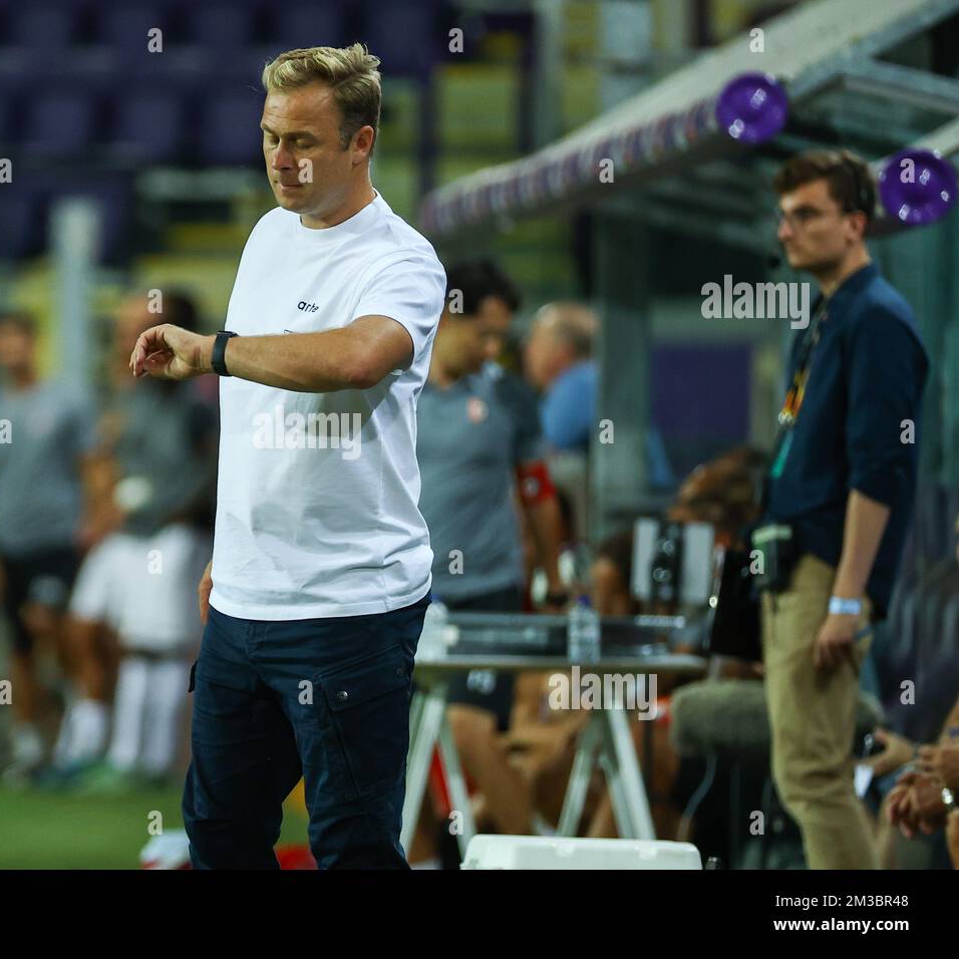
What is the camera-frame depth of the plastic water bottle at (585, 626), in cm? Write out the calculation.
Edge pixels: (583, 595), (583, 665)
Actual size parallel to the image plane: about 17.4 cm
Size in the image = 665 - 595 = 70 px
Focal length: about 2100 px
Distance = focal length * actual size / size in the image = 2100 * 17.4 / 70 = 522.0 cm
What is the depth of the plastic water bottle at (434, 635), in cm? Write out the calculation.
Edge pixels: (443, 604), (428, 661)
Actual size parallel to the image plane: about 14.9 cm
Size in the image = sqrt((443 - 428)^2 + (661 - 604)^2) = 59 px
Distance = focal length * actual size / size in the image = 2100 * 14.9 / 59 = 530.3 cm
